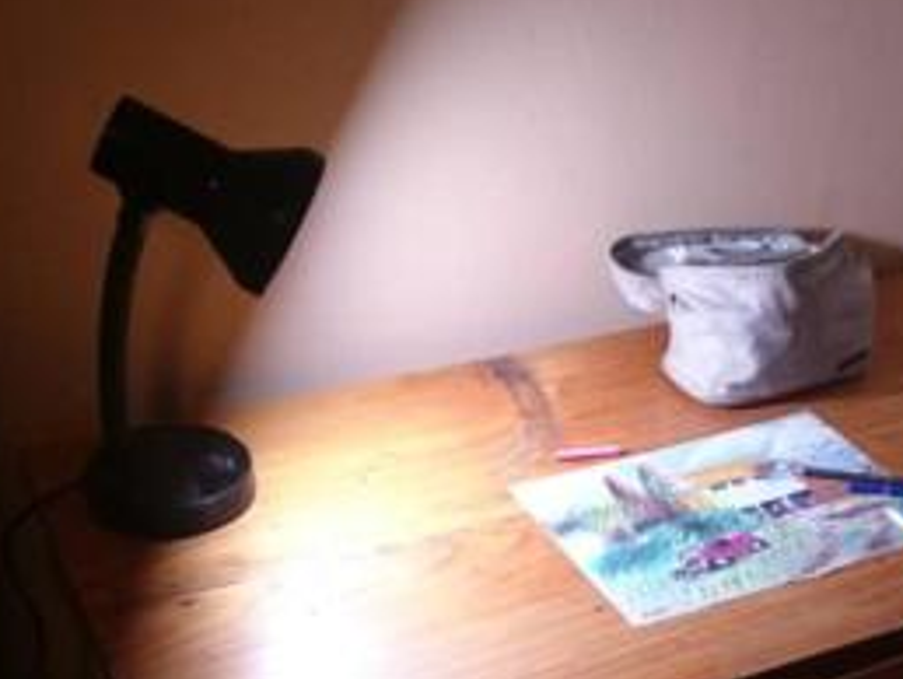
[request] The black desk lamp and the canvas pouch: which one is nearer to the camera?
[reply] The black desk lamp, I think.
[request] Does the wooden desk appear closer to the camera than point <782, 113> in this picture? Yes or no?
[reply] yes
[request] I want to know how far the lamp arm is from the camera.
[reply] Maybe 1.45 meters.
[request] Please determine how far apart the lamp arm at <117, 316> and the black desk lamp at <250, 253> are.
[reply] They're about 0.12 meters apart.
[request] From where this photo was taken, how far away is point <740, 299>?
[reply] It's about 1.68 meters away.
[request] What depth does the camera see point <278, 435> at?
[reply] 1.65 meters from the camera.
[request] 0.9 meters — is point <176, 334> closer than that to the camera? Yes or no?
[reply] no
